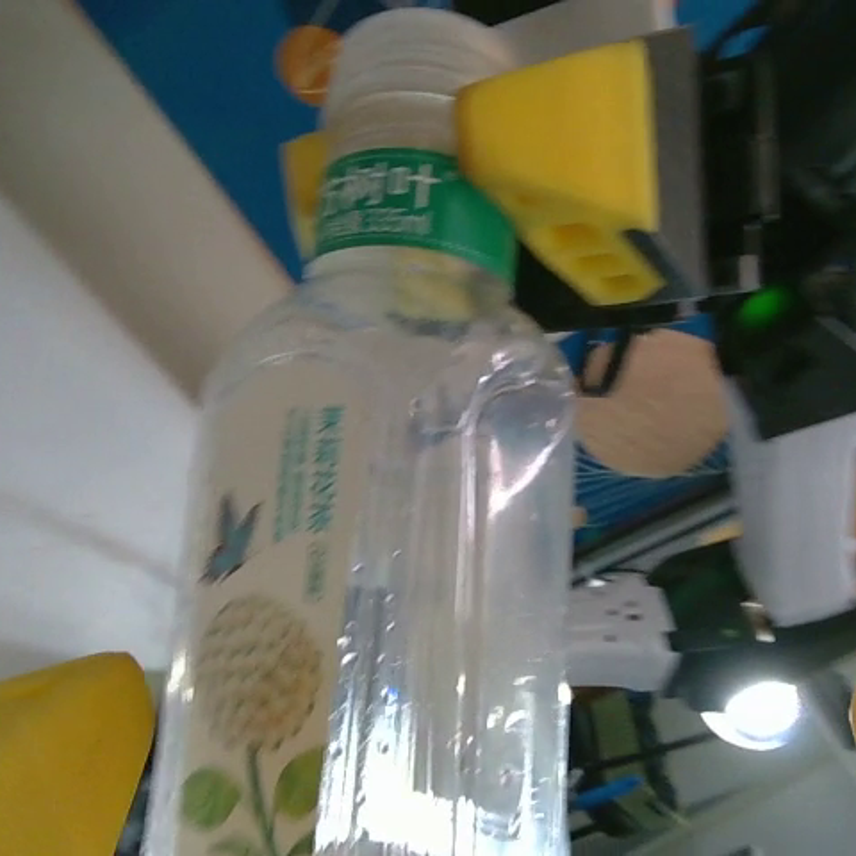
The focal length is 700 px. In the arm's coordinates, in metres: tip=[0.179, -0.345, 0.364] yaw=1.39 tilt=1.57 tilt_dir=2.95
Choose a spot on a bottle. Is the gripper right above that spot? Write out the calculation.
Bottle: at (370, 696)
Spot straight below the gripper: (467, 703)
Error right in the picture ≈ -0.010 m
Error up in the picture ≈ -0.002 m
Picture right, in the arm's axes = (cos(yaw), sin(yaw)) = (cos(1.39), sin(1.39)) = (0.180, 0.984)
Picture up, in the arm's axes = (-sin(yaw), cos(yaw)) = (-0.984, 0.180)
Move = error right · picture right + error up · picture up = -0.010 · (0.180, 0.984) + (-0.002) · (-0.984, 0.180) = (0.000, -0.010) m
New position = tip + move = (0.179, -0.345) + (0.000, -0.010) = (0.179, -0.355) m
Distance to move = √(0.000² + (-0.010)²) = 0.010 m
Lined up (within 0.02 m)? 0.010 < 0.02, so yes
